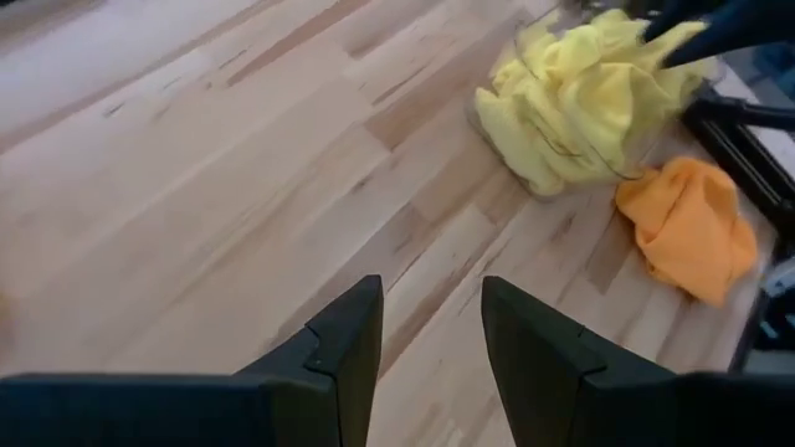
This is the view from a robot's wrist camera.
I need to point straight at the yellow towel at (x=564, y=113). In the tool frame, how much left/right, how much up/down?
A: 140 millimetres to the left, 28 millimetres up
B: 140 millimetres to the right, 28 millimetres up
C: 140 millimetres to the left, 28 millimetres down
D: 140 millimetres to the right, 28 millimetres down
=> B
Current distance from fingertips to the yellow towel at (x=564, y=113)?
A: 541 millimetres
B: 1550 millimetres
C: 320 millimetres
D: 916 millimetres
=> C
